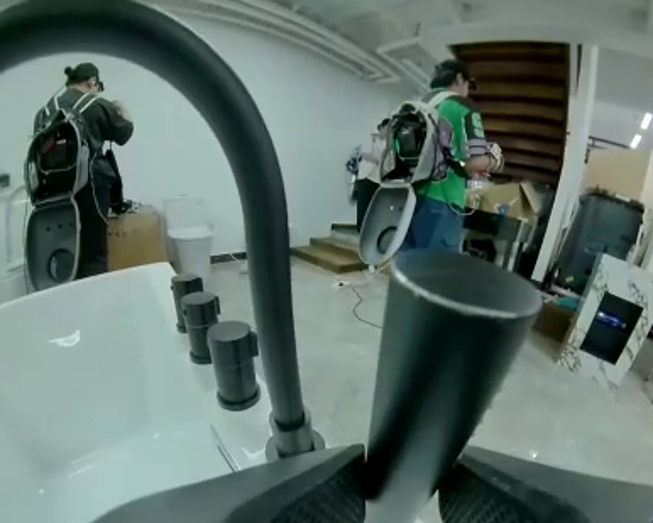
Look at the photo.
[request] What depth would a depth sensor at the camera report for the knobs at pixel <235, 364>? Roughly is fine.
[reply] 24cm.
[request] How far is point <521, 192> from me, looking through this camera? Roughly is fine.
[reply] 168cm.
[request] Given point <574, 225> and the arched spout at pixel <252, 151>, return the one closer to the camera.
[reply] The arched spout at pixel <252, 151>.
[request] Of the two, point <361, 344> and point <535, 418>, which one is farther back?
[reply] Point <361, 344>.
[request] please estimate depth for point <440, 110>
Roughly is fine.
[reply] 114cm.
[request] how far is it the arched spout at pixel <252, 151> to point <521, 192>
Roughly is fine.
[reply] 227cm.
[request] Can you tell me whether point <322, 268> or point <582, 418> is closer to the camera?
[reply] Point <582, 418>.
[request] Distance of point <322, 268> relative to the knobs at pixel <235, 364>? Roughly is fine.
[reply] 261cm.
